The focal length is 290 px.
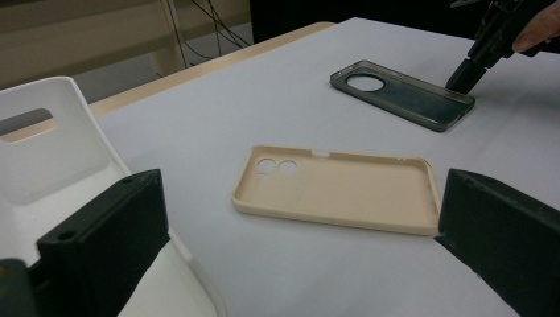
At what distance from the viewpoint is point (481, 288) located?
184 mm

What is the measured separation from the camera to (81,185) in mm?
278

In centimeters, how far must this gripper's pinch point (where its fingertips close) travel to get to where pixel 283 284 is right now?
11.1

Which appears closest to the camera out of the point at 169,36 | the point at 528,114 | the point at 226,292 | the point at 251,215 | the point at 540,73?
the point at 226,292

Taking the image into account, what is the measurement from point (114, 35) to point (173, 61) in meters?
0.373

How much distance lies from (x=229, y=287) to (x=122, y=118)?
11.26 inches

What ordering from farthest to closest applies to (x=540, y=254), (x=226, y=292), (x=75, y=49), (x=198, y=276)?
(x=75, y=49) > (x=226, y=292) > (x=198, y=276) > (x=540, y=254)

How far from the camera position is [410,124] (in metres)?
0.329

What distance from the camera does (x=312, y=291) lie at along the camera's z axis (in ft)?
0.617

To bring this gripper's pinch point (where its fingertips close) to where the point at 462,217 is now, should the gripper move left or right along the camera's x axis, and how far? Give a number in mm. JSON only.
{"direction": "right", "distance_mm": 43}

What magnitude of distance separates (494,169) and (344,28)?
430 millimetres

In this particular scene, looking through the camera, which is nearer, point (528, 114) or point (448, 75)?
point (528, 114)

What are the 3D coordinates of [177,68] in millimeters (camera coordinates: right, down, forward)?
(-633, -564, 1774)

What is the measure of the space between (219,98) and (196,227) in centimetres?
22.1

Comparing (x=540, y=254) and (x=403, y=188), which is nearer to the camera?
(x=540, y=254)

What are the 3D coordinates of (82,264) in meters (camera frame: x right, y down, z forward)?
(-0.038, 0.020, 0.055)

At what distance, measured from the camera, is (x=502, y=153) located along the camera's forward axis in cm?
28.2

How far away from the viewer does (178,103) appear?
0.397m

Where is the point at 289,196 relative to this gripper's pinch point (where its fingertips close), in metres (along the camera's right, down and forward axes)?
(0.000, 0.025, 0.139)

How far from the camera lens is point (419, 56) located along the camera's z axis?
0.458 m

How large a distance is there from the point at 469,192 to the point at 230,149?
0.833 feet

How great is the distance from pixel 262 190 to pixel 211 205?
0.150 feet

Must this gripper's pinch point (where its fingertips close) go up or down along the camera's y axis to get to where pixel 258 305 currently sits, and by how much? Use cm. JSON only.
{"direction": "down", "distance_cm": 8.7}

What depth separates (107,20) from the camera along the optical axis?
1387 mm

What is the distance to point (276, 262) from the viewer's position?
205mm

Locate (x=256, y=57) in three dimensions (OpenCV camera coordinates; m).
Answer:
(-0.040, -0.180, 0.508)
